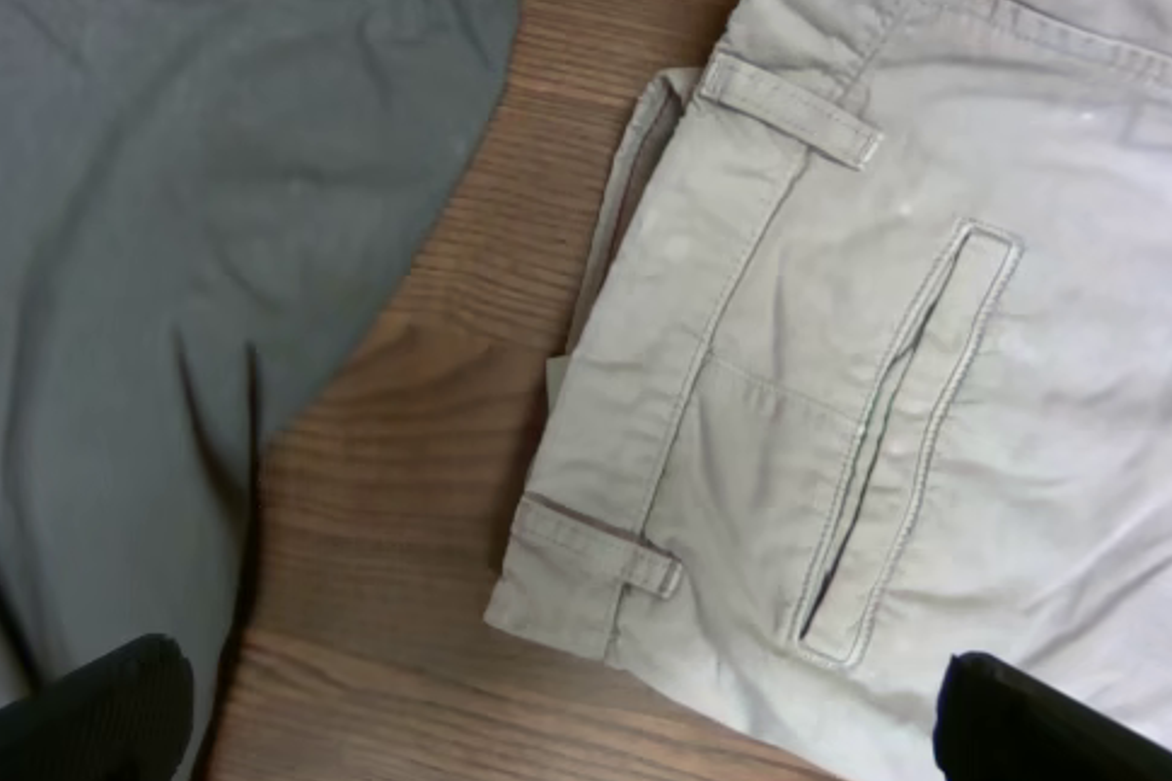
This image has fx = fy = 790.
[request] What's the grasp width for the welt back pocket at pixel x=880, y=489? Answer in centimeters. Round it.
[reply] 3
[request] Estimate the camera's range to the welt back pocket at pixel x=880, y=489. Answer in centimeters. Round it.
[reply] 26
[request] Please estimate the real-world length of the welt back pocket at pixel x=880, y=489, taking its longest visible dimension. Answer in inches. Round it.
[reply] 6
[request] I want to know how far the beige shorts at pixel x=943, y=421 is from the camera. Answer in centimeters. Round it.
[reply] 27
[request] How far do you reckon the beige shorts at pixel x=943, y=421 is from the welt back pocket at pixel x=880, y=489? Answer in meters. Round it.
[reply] 0.03
